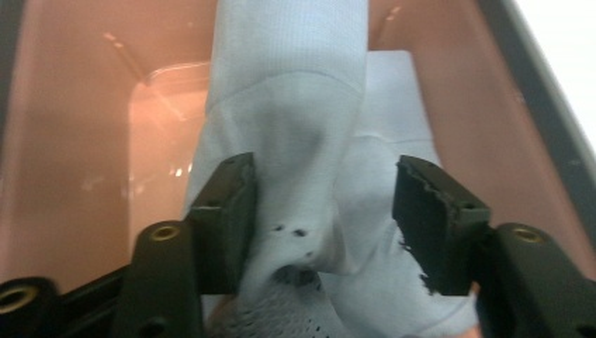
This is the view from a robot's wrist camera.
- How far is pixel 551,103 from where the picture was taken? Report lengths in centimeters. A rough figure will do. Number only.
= 11
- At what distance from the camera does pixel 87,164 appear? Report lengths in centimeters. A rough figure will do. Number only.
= 14
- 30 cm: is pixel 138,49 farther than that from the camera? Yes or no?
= no
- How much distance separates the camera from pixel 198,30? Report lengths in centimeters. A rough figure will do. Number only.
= 18
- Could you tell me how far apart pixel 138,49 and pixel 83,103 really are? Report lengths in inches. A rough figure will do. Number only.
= 2
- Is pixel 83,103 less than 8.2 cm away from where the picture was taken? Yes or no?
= no
